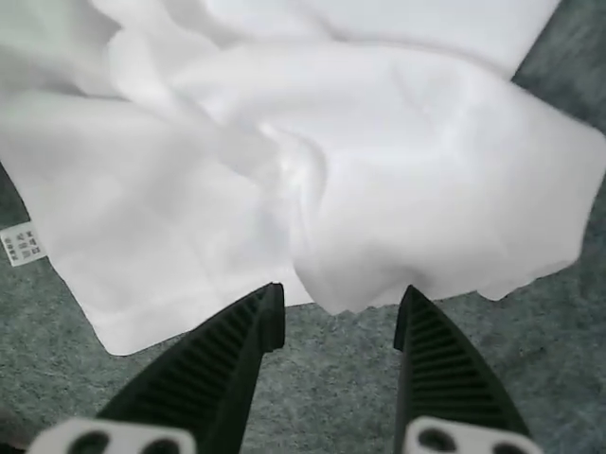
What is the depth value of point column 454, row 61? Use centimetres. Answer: roughly 12.7 centimetres
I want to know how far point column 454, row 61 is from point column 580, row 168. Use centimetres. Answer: roughly 5.1 centimetres
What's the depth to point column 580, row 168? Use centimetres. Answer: roughly 13.2 centimetres
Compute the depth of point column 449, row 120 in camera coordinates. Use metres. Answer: roughly 0.135 metres
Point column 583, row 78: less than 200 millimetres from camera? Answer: yep
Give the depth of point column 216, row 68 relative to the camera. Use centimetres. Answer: roughly 13.1 centimetres
